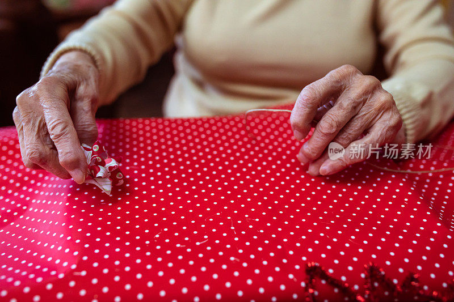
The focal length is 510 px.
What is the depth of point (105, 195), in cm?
53.8
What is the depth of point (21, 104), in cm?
53.0
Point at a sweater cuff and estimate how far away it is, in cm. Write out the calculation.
Pixel: (408, 105)
Edges: (400, 80), (417, 140)
Apparent size = sqrt((417 - 400)^2 + (140 - 80)^2) = 62 px
True size: about 7.4 cm
Depth = focal length * true size / apparent size = 510 * 7.4 / 62 = 60.9 cm
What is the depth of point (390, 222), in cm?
51.3
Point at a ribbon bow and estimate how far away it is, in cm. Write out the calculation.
Pixel: (102, 167)
Edges: (85, 144), (111, 190)
Apparent size = sqrt((111 - 85)^2 + (190 - 144)^2) = 53 px
True size: about 5.6 cm
Depth = focal length * true size / apparent size = 510 * 5.6 / 53 = 53.9 cm
